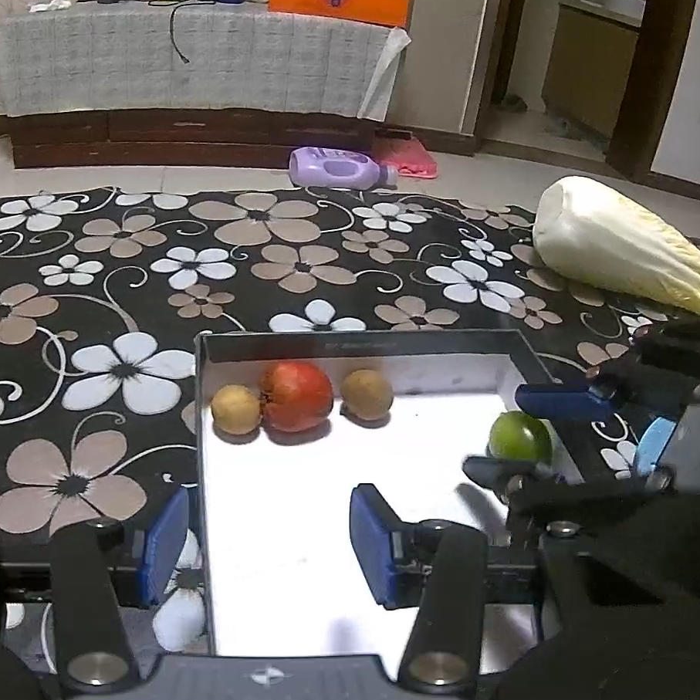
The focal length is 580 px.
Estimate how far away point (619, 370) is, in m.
0.197
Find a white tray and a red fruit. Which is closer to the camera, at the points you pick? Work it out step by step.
White tray: at (285, 583), depth ≈ 21.5 cm
Red fruit: at (299, 398), depth ≈ 26.1 cm
Compare the depths: 21.5 < 26.1
Answer: white tray
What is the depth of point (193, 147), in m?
1.660
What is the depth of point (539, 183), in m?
2.015
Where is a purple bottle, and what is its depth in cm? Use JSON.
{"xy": [311, 165], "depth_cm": 158.6}
